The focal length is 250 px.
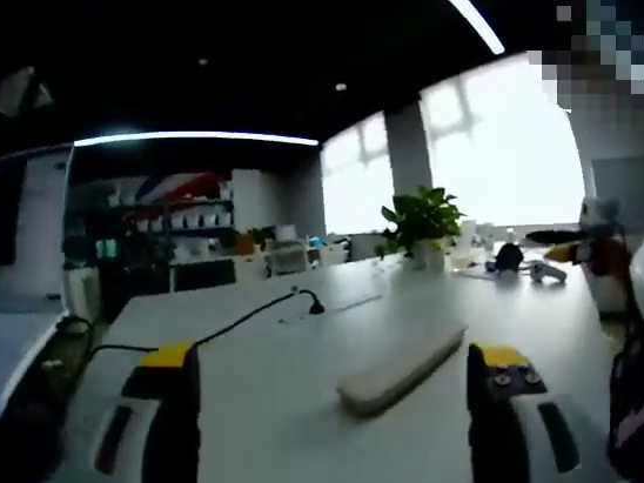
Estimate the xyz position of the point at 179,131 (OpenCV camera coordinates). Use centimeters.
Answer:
(-216.1, -163.7, 296.6)

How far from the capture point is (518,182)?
1817mm

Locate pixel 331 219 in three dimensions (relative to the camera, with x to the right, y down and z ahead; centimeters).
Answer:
(18.2, -41.0, 451.0)

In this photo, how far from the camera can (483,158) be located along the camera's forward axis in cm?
211.3

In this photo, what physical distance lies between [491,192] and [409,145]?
4.187 ft

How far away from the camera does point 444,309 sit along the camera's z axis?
48.5 centimetres

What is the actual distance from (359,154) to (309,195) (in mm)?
1613

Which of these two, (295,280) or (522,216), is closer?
(295,280)

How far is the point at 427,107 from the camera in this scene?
2.608 meters

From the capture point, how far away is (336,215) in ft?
14.439

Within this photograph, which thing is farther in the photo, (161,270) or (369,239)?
(161,270)

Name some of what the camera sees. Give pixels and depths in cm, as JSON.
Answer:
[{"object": "potted plant", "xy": [422, 214], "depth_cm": 100.1}, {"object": "white table", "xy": [304, 431], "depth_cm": 19.0}, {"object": "small stub", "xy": [316, 307], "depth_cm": 57.5}]

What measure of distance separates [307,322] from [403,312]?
21.7 cm

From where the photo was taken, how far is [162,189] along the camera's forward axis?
422.2 centimetres

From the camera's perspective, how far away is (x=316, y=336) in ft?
1.438

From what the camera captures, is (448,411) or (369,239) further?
(369,239)

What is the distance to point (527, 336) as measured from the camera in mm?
271

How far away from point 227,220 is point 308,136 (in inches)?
92.77
